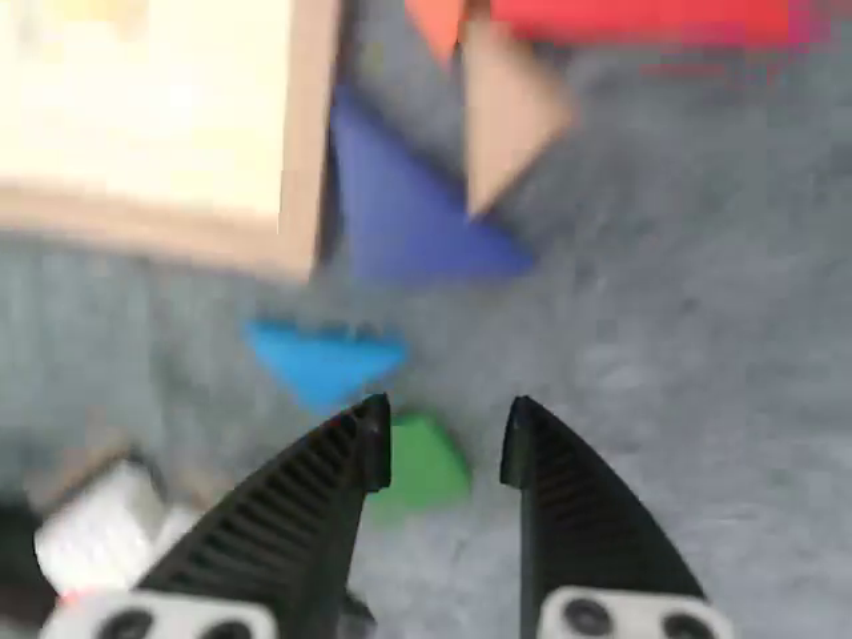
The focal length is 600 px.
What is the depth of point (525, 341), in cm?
17.7
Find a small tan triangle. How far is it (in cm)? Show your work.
Location: (515, 109)
Edge pixels: (466, 114), (570, 112)
Size in the image = sqrt((570 - 466)^2 + (114 - 112)^2) = 104 px
True size: about 2.4 cm
Depth = focal length * true size / size in the image = 600 * 2.4 / 104 = 13.8 cm
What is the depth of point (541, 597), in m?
0.078
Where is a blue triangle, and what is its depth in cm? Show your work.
Location: (413, 233)
Edge pixels: (353, 268), (437, 173)
Size in the image = sqrt((437 - 353)^2 + (268 - 173)^2) = 127 px
True size: about 3.4 cm
Depth = focal length * true size / size in the image = 600 * 3.4 / 127 = 16.1 cm
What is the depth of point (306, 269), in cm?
16.4
